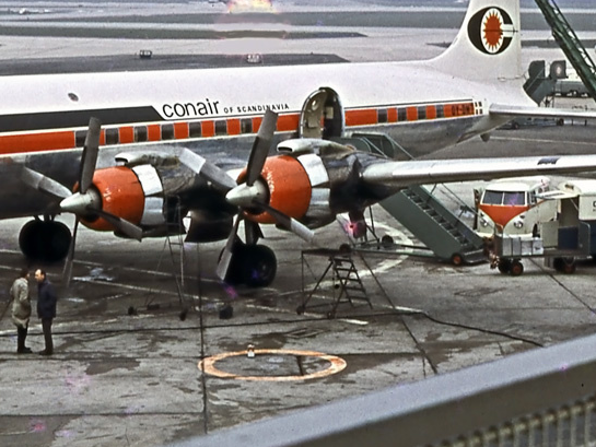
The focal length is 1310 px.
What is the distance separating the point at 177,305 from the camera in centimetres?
2441

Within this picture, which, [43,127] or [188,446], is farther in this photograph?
[43,127]

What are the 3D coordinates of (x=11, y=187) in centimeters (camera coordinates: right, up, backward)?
(-549, 69, -2490)

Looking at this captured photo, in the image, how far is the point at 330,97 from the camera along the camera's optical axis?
95.1ft

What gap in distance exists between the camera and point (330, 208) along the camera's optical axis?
80.7ft

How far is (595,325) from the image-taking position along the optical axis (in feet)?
75.2

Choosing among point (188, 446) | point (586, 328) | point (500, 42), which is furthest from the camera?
point (500, 42)

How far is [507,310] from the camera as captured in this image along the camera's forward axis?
79.5 ft

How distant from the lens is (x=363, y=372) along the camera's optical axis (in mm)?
20015

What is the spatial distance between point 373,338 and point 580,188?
847 cm

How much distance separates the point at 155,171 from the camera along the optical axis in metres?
23.9

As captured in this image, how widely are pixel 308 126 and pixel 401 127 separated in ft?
9.04

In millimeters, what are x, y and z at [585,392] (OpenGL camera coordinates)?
(853, -503, -3975)

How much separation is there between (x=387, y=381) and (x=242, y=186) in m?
5.95

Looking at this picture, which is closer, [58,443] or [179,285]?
[58,443]

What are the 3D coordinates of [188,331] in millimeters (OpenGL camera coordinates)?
(-1879, -1860, -22547)

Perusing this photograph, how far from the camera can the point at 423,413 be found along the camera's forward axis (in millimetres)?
3470

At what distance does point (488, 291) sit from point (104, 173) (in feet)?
26.1

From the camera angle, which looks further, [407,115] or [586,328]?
[407,115]

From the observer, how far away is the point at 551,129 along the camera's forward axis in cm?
5742

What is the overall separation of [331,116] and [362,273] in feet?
12.3

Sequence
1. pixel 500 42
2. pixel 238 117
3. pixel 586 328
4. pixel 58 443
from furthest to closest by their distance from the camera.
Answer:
1. pixel 500 42
2. pixel 238 117
3. pixel 586 328
4. pixel 58 443

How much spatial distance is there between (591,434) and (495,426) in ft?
1.73
